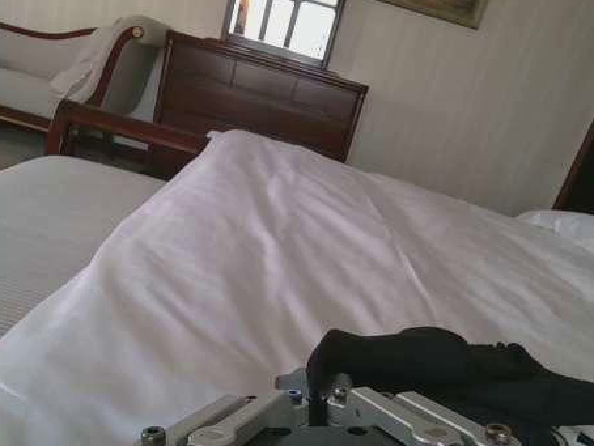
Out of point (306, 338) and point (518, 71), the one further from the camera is point (518, 71).
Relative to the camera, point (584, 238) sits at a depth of 5 ft.
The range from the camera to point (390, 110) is 11 ft.
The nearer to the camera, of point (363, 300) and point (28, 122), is point (363, 300).
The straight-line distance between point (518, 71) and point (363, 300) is 11 ft.
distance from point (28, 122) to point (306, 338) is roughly 9 ft
